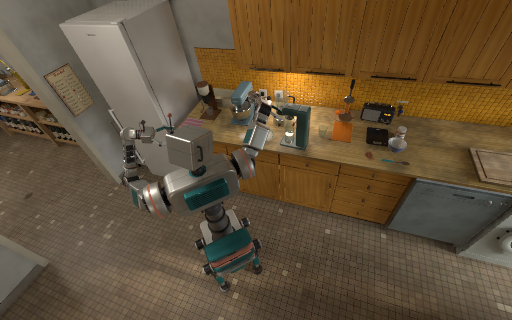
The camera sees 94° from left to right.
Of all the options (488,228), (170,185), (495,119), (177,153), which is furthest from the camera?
(495,119)

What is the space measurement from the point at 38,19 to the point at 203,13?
1.40 m

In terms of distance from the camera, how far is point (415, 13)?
1.36 m

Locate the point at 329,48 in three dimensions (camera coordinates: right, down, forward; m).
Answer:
(0.508, -0.770, 1.644)

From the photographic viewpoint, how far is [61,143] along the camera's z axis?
12.719 feet

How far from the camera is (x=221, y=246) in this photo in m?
1.55

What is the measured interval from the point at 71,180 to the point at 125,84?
6.735ft

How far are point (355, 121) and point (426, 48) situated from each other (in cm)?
79.7

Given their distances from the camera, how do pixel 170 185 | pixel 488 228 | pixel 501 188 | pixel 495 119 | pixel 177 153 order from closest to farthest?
pixel 177 153, pixel 170 185, pixel 501 188, pixel 488 228, pixel 495 119

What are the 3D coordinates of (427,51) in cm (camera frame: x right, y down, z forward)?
(105.7, -66.9, 146.8)

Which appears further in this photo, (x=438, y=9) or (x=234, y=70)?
(x=234, y=70)

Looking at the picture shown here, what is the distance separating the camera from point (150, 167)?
303.1 cm

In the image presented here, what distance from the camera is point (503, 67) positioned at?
1.40 meters

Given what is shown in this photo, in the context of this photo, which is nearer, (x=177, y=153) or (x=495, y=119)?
(x=177, y=153)

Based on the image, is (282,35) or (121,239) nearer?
(282,35)

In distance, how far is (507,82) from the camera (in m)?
1.45

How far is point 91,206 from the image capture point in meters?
2.92

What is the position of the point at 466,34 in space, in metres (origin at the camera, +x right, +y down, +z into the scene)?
(1.195, -0.713, 1.352)

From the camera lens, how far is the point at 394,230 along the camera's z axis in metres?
2.35

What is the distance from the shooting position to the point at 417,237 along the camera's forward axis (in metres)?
2.29

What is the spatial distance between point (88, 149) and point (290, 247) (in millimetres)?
2462

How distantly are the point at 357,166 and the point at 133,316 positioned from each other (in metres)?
2.26

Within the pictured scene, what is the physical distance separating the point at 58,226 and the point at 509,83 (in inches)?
166.89
